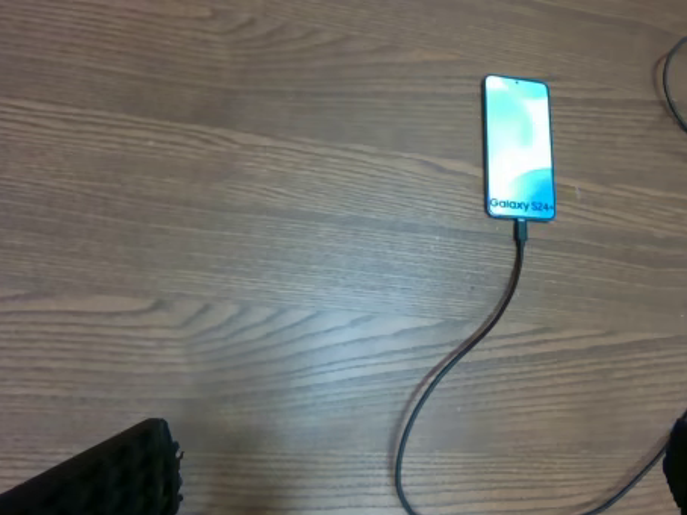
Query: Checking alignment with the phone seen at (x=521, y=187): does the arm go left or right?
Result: Confirmed: right.
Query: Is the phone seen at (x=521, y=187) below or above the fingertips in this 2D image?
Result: In the 2D image, the phone seen at (x=521, y=187) is above the fingertips.
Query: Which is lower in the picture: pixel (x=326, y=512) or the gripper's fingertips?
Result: In the picture, pixel (x=326, y=512) appears lower than the gripper's fingertips.
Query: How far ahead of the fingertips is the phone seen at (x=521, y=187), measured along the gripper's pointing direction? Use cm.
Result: Approximately 42.3 centimeters.
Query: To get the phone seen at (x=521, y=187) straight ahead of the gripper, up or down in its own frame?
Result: The gripper should go down.
